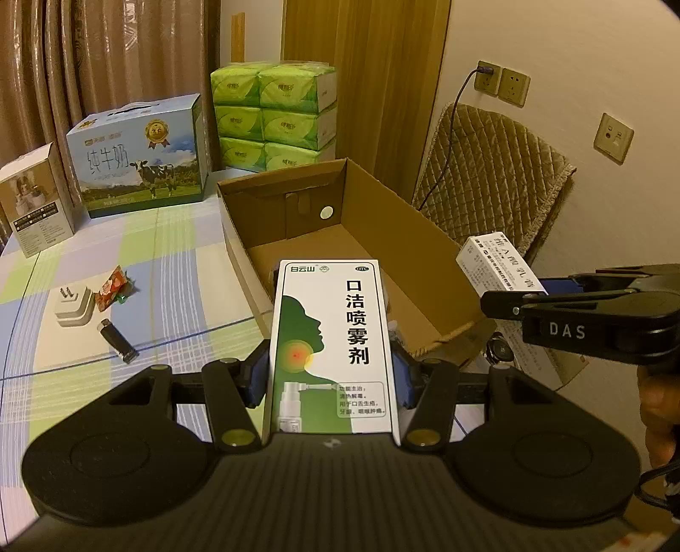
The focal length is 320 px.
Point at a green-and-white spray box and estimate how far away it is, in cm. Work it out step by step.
Position in the image: (334, 344)
Edge pixels: (270, 351), (390, 351)
Size in pixels = 390 - 270 = 120 px
Actual size ≈ 5.3 cm
Distance from the camera = focal length × actual size / size in pixels = 320 × 5.3 / 120 = 14.1 cm
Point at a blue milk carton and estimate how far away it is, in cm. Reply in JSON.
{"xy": [140, 156], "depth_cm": 49.3}
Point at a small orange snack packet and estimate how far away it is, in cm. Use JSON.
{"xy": [113, 286], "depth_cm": 38.4}
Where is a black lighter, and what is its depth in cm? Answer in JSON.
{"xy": [117, 341], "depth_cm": 34.0}
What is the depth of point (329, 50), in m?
0.620
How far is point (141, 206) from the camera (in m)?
0.560
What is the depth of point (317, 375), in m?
0.128
